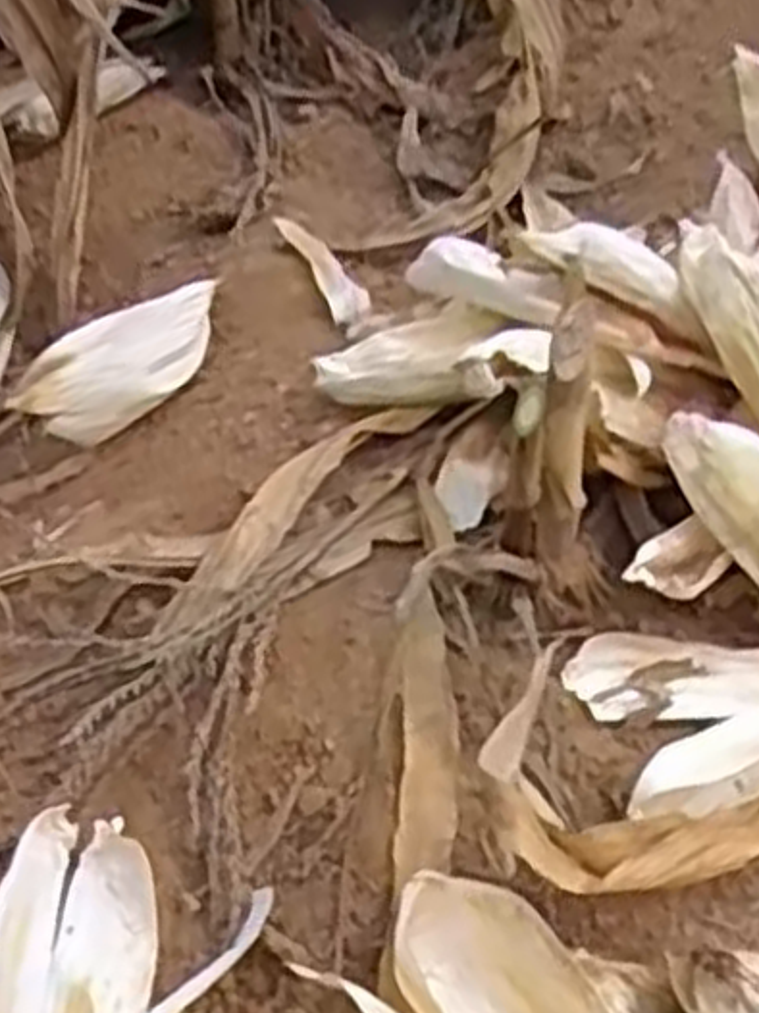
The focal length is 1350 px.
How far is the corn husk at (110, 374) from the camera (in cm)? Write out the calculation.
Edges: (20, 415), (217, 283)
Real span ≈ 19.0 cm
Span in pixels = √((217 - 20)² + (415 - 283)²) = 237 px
Distance from the camera = focal length × real span / span in pixels = 1350 × 19.0 / 237 = 108.2 cm
